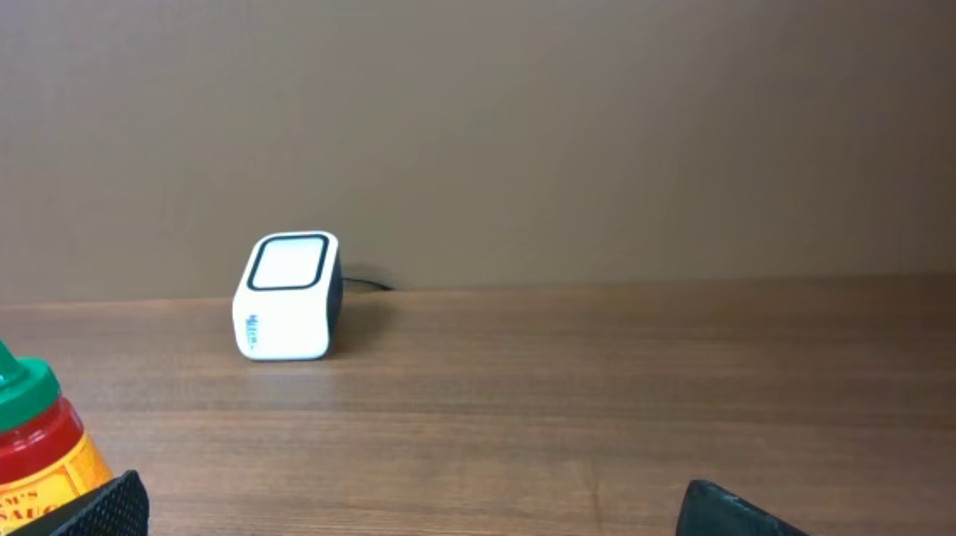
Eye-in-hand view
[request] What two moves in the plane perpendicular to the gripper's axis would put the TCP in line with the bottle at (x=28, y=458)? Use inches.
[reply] left 5.8 in, then down 2.8 in
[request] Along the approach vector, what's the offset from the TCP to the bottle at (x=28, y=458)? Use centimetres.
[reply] 9.3 cm
